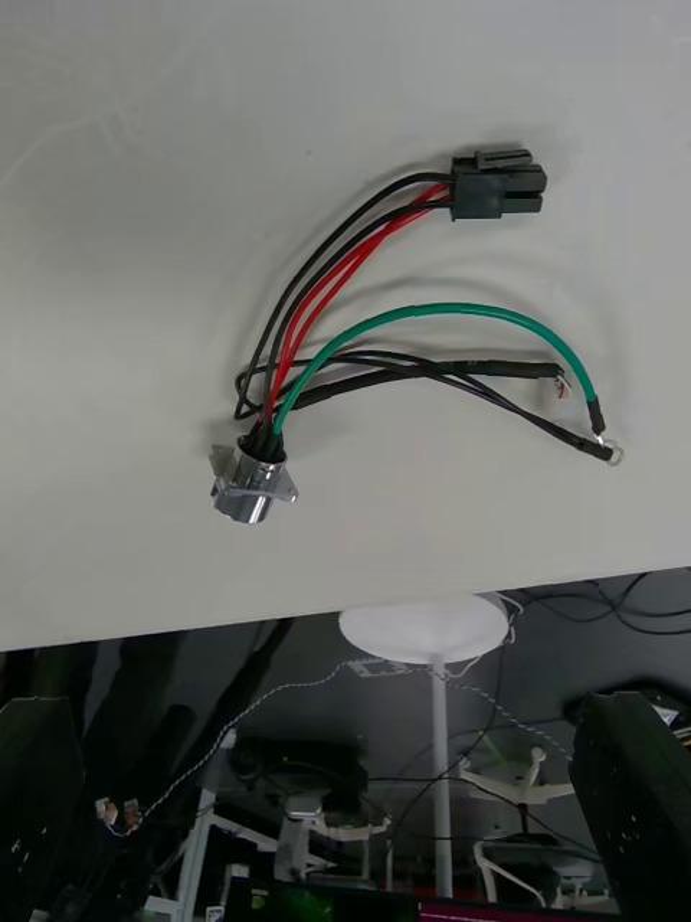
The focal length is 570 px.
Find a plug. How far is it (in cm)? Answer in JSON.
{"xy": [497, 186], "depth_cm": 14.4}
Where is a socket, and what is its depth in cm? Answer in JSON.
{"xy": [251, 481], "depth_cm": 22.5}
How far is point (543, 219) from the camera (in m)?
0.150
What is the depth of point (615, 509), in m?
0.229
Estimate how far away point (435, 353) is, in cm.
18.4
